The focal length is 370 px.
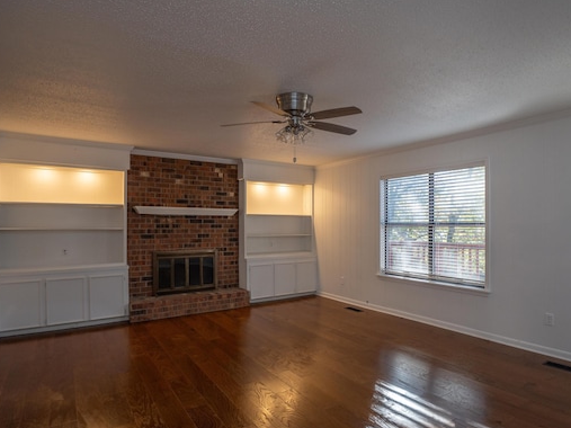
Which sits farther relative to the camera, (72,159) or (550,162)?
(72,159)

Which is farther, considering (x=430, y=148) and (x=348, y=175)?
(x=348, y=175)

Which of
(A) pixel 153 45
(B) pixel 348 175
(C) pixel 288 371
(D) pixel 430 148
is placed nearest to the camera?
(A) pixel 153 45

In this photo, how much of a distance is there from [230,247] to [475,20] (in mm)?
5094

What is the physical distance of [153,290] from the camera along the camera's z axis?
561 cm

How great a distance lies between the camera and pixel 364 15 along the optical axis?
1917 mm

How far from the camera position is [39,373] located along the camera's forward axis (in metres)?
3.43

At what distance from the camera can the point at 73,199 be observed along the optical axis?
5.29 metres

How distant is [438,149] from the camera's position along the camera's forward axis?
467 centimetres

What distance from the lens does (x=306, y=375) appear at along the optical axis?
3223mm

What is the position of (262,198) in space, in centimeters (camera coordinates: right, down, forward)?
(-40, -28, 686)

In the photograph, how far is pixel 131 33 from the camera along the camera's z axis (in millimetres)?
2170

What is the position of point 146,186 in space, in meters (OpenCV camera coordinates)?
(-2.07, -0.41, 5.65)

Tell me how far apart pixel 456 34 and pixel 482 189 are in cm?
263

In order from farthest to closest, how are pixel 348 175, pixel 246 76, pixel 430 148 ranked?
pixel 348 175 > pixel 430 148 > pixel 246 76

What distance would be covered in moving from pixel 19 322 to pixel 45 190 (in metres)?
1.70

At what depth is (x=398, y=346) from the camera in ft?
12.9

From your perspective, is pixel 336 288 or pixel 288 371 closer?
pixel 288 371

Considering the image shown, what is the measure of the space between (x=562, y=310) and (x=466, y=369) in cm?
122

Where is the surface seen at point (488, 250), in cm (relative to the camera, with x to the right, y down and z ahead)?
(235, 42, 411)

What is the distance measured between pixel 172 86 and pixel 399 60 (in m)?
1.74

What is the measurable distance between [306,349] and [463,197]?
2628 mm

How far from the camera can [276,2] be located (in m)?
1.85
